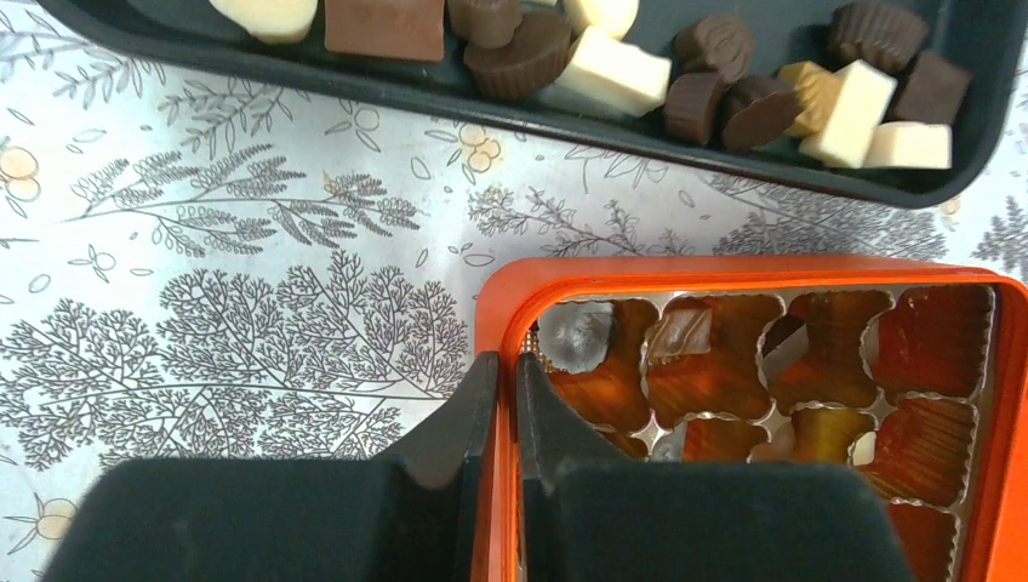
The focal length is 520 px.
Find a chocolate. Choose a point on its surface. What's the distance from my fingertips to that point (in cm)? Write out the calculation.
Where the fingertips would meet: pixel (508, 362), depth: about 14.9 cm
Chocolate: pixel (715, 41), depth: about 18.5 cm
Forward = object depth - fingertip depth = 18.5 - 14.9 = 3.6 cm
Right of the fingertips: about 7.3 cm
Down from the fingertips: about -11.0 cm
Total distance = sqrt(forward^2 + right^2 + down^2) = sqrt(3.6^2 + 7.3^2 + (-11.0)^2) = 13.7 cm
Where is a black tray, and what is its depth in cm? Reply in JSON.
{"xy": [172, 30], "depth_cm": 15.9}
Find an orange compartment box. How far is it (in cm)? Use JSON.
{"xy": [919, 384], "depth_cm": 19.9}
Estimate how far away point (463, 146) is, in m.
0.187
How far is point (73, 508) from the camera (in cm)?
17.6
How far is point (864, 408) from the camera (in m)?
0.204
